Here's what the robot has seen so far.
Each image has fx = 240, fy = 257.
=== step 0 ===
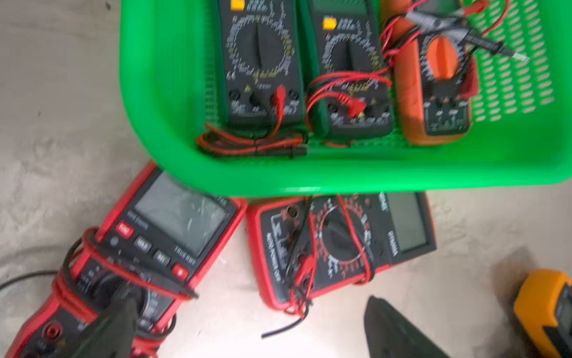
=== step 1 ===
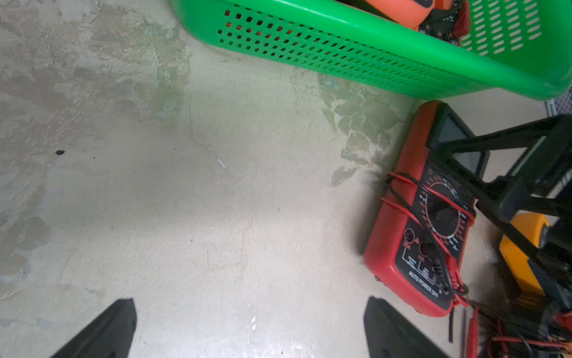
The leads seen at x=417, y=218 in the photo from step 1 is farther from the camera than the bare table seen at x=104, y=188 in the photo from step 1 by 0.079 m.
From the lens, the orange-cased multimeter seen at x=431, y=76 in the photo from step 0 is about 0.260 m away.
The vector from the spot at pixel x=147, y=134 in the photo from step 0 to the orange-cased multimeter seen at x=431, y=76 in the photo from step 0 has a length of 0.267 m.
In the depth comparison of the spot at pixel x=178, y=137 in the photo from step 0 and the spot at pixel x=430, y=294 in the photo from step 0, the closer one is the spot at pixel x=178, y=137 in the photo from step 0.
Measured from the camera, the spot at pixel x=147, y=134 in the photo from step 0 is 0.119 m away.
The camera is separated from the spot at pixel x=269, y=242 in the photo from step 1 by 0.197 m.
